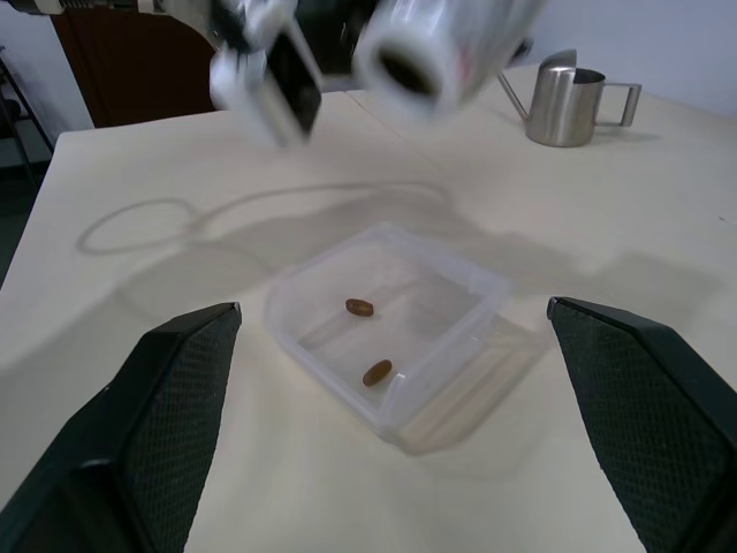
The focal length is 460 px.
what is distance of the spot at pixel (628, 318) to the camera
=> 81 millimeters.
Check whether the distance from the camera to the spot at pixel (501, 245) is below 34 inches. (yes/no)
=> Yes.
